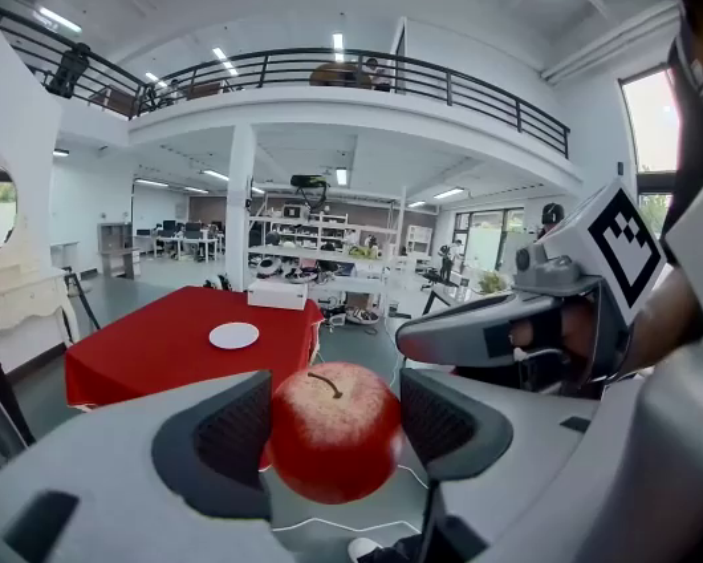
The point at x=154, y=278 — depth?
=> It's 3.225 m away.
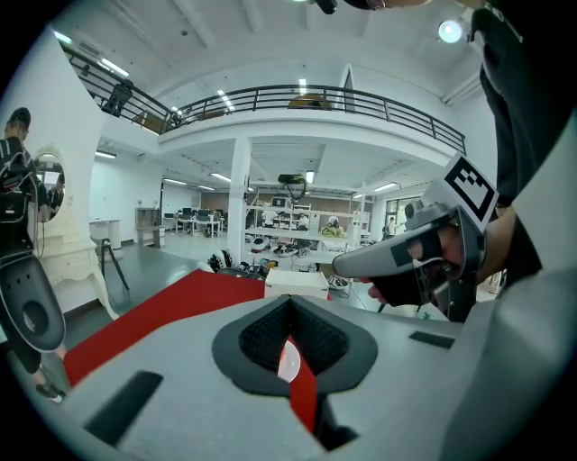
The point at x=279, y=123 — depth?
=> It's 1.938 m away.
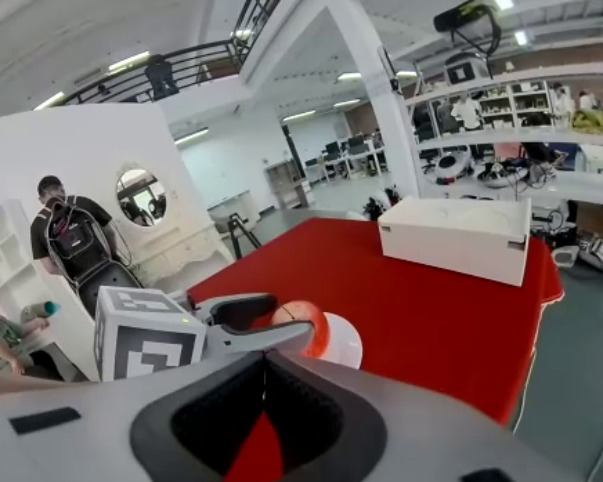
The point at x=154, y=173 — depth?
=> It's 1.642 m away.
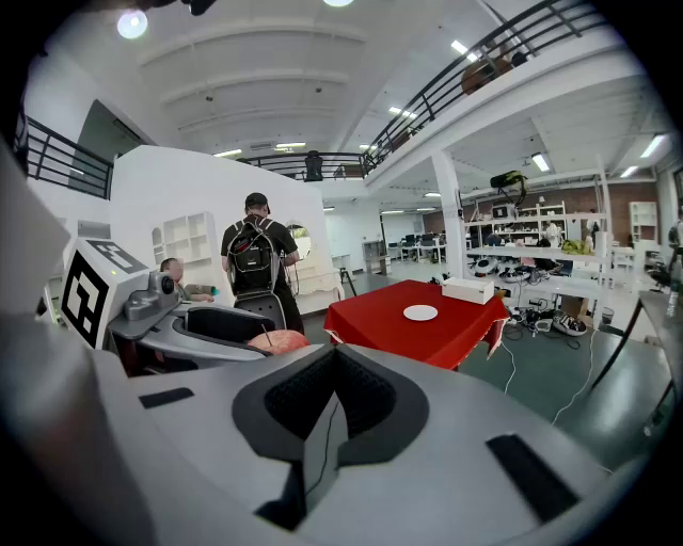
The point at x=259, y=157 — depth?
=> It's 3.412 m away.
